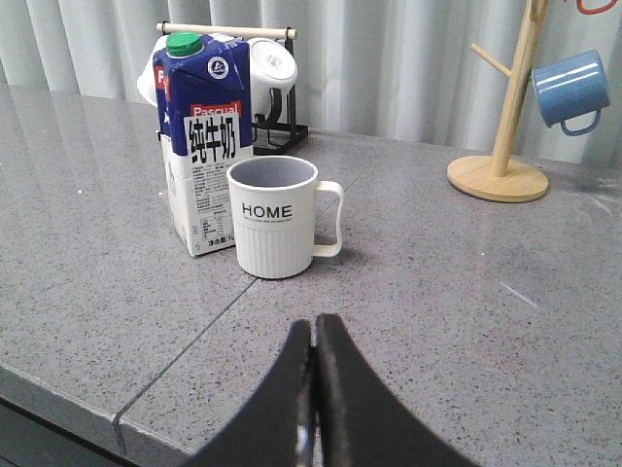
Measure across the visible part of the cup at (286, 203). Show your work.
True size ≈ 11.5 cm
Edges: (281, 155), (295, 274)
Size in pixels = √((295 − 281)² + (274 − 155)²) = 120 px
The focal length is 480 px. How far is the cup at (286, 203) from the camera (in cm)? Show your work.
Depth = focal length × true size ÷ size in pixels = 480 × 11.5 ÷ 120 = 46.0 cm
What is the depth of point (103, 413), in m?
0.32
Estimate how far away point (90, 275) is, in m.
0.46
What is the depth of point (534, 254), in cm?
49.6
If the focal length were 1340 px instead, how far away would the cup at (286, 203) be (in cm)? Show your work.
Depth = focal length × true size ÷ size in pixels = 1340 × 11.5 ÷ 120 = 128.4 cm
